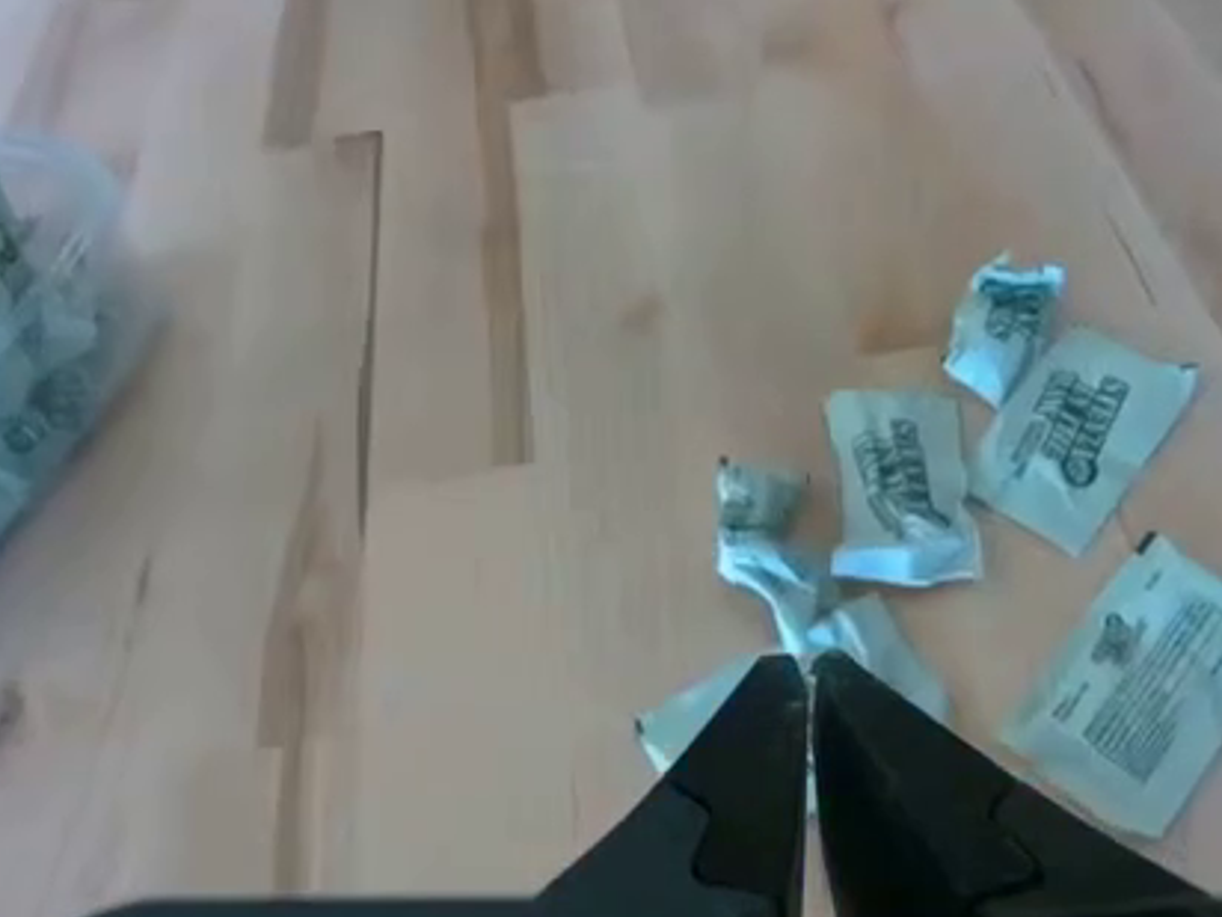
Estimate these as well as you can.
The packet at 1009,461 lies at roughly 22.5cm from the camera.
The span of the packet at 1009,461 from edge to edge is 3.5cm.
